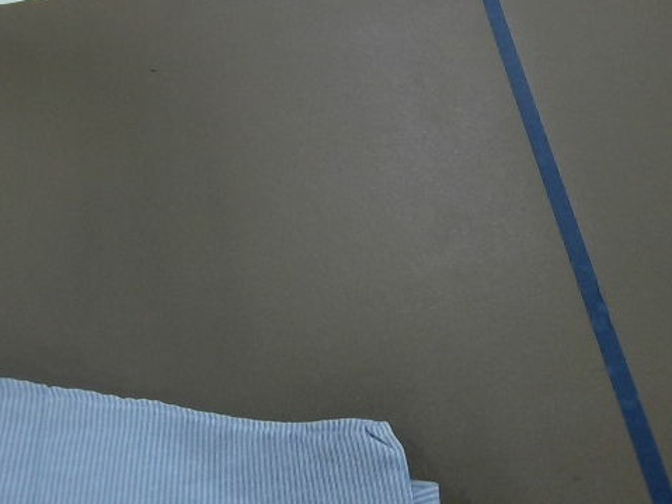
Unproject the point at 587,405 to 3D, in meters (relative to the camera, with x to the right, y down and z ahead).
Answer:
(0.115, 0.070, 0.303)

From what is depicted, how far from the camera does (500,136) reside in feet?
1.18

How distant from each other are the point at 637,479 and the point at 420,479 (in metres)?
0.09

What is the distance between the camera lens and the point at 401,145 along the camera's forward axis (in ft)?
1.19

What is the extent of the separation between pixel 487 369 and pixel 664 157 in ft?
0.51

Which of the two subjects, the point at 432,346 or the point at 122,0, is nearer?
the point at 432,346

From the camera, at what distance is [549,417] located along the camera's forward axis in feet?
0.99

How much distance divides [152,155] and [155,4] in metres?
0.12

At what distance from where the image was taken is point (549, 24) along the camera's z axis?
389mm

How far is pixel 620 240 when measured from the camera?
33.3cm

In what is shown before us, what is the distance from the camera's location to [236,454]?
11.90 inches

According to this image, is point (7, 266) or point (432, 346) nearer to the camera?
point (432, 346)

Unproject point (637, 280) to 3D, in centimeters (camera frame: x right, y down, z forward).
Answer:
(14.9, 1.4, 32.4)

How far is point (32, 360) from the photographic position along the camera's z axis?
33.1cm

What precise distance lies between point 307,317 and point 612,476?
15.5cm

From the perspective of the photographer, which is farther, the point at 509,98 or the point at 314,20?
the point at 314,20

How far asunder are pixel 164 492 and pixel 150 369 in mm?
58

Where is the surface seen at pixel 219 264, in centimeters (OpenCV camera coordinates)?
(-6.2, 0.7, 34.3)

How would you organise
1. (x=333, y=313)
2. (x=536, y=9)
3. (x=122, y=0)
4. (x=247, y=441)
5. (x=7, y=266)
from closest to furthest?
(x=247, y=441)
(x=333, y=313)
(x=7, y=266)
(x=536, y=9)
(x=122, y=0)

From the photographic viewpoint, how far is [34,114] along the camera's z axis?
390 mm

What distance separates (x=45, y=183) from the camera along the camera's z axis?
1.215 feet

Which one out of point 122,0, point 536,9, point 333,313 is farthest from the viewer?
point 122,0

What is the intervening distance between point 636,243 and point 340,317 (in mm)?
155
